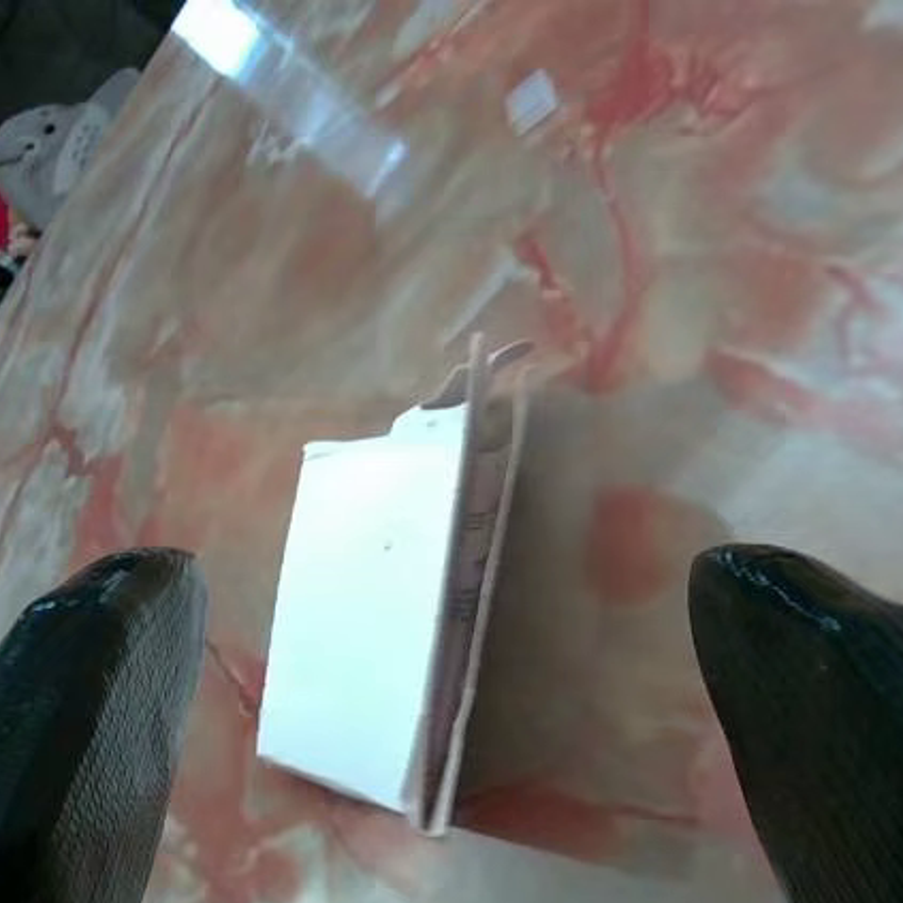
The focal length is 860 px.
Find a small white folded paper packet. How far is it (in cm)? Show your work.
Pixel: (387, 620)
Opposite edges: (346, 795), (421, 403)
Size in the image = sqrt((421 - 346)^2 + (795 - 403)^2) = 399 px
Actual size ≈ 9.4 cm
Depth = focal length * actual size / size in the image = 860 * 9.4 / 399 = 20.3 cm
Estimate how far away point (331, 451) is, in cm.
22.3
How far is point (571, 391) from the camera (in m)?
0.195
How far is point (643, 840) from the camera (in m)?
0.141
